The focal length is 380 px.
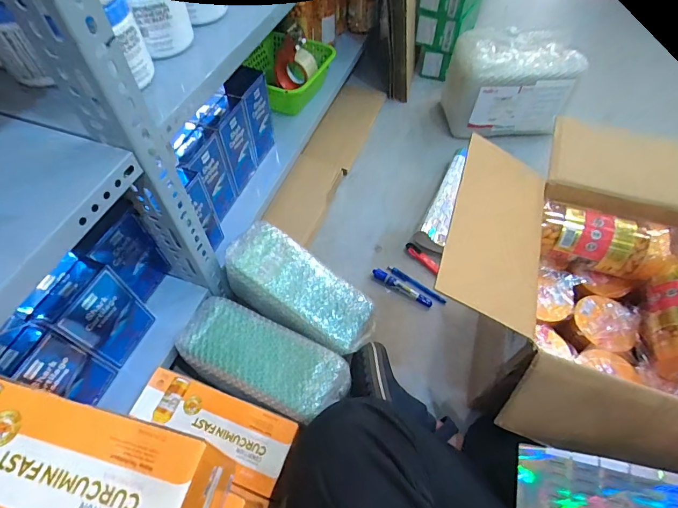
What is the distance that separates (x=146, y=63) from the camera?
0.46m

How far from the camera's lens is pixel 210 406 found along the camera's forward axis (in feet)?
1.78

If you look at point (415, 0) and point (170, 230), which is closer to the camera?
point (170, 230)

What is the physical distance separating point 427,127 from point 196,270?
0.79 m

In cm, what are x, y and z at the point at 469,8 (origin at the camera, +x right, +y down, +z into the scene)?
(37.5, -70.5, 109.3)

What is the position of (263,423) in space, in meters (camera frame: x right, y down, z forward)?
(-0.105, 0.235, 0.528)

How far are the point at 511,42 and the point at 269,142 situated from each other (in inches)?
25.63

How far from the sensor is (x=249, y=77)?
726 mm

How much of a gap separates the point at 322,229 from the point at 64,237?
56.0 cm

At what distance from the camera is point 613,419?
0.43 metres

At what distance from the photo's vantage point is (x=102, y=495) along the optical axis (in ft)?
0.86

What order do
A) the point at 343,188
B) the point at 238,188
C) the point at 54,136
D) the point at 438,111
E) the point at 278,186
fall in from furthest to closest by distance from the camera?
the point at 438,111, the point at 343,188, the point at 278,186, the point at 238,188, the point at 54,136

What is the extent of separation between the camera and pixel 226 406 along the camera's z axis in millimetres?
542

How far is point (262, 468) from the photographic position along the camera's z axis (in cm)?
49.9

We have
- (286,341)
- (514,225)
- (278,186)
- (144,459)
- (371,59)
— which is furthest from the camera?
(371,59)

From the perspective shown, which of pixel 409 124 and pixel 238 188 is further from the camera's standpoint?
pixel 409 124

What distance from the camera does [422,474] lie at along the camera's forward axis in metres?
0.40

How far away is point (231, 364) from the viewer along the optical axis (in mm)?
562

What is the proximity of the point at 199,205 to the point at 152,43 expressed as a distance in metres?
0.23

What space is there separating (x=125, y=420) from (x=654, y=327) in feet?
2.14

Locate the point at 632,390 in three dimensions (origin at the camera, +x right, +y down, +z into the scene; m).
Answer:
(0.316, 0.147, 0.411)

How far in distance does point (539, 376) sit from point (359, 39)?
105.4 cm

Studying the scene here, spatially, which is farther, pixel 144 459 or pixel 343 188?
pixel 343 188
